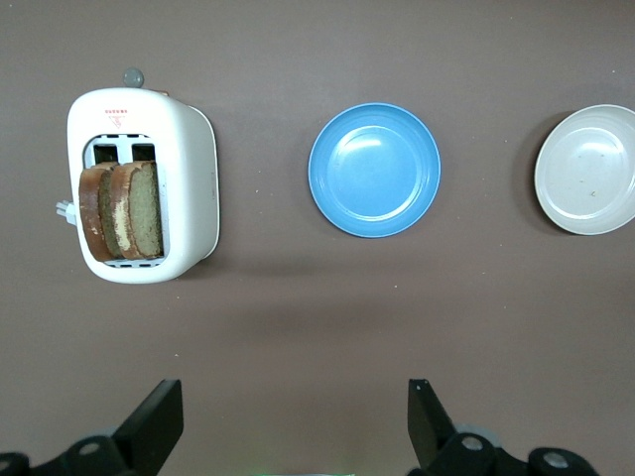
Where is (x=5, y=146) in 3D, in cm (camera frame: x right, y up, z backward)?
(-46.9, 14.3, -56.7)

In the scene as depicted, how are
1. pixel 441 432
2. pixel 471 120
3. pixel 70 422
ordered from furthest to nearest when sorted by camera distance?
pixel 70 422 > pixel 471 120 > pixel 441 432

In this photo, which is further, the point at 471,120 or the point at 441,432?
the point at 471,120

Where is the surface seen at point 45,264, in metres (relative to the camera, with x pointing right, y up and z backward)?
(-0.435, -0.035, -0.601)

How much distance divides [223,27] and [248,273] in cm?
36.7

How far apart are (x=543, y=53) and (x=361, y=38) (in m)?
0.277

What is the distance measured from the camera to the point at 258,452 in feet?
2.227

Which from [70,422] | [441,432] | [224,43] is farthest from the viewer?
[70,422]

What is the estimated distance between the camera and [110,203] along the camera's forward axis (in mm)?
379

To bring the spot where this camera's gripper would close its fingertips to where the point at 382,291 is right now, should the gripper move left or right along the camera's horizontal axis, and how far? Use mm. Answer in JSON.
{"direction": "right", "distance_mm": 112}

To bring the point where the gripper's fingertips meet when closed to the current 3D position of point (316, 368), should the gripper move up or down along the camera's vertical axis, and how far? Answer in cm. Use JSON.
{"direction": "down", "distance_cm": 15.2}

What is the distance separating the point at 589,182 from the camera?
611 mm

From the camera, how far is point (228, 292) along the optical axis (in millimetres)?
622

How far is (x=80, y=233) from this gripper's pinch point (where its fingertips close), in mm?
385

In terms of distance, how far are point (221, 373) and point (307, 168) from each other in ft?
1.215

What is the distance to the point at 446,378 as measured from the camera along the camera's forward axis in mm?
667

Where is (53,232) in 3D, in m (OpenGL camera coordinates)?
(-0.417, 0.015, -0.593)

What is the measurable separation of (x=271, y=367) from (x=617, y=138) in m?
0.668

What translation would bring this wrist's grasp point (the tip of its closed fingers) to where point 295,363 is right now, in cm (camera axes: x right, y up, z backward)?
(-3.3, -14.2, -48.5)

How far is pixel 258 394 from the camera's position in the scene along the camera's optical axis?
65.7 centimetres

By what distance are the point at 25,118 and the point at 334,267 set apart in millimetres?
512

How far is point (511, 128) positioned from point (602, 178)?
17.3cm

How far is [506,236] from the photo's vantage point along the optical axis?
625 millimetres

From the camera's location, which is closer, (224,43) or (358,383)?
(224,43)

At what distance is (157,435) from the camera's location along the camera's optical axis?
0.128 meters

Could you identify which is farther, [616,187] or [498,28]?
[616,187]

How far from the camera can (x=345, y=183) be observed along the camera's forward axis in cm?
59.0
